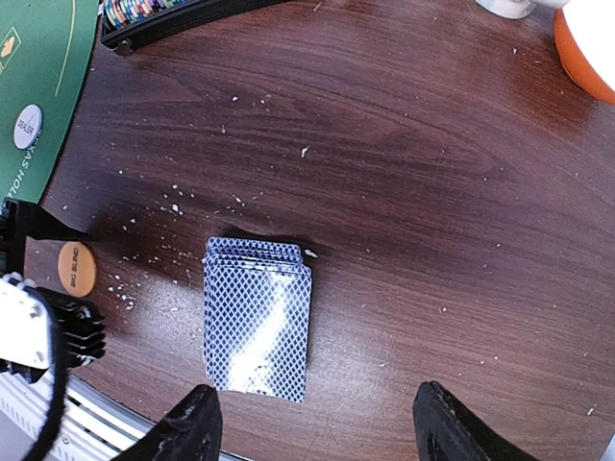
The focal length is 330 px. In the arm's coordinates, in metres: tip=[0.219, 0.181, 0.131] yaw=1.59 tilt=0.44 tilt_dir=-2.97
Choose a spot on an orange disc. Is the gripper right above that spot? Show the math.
Orange disc: pixel (78, 271)
Spot straight below the gripper: (328, 314)
Offset right in the image ≈ -0.215 m
Offset up in the image ≈ 0.025 m
Image right, in the arm's axes = (cos(yaw), sin(yaw)) = (cos(1.59), sin(1.59)) = (-0.019, 1.000)
Image up, in the arm's axes = (-sin(yaw), cos(yaw)) = (-1.000, -0.019)
Move = offset right · image right + offset up · image up = -0.215 · (-0.019, 1.000) + 0.025 · (-1.000, -0.019) = (-0.021, -0.215) m
Target = tip + move = (0.219, 0.181) + (-0.021, -0.215) = (0.198, -0.034) m
Distance to move = √((-0.021)² + (-0.215)²) = 0.216 m
Lined up (within 0.02 m)? 0.216 ≥ 0.02, so no
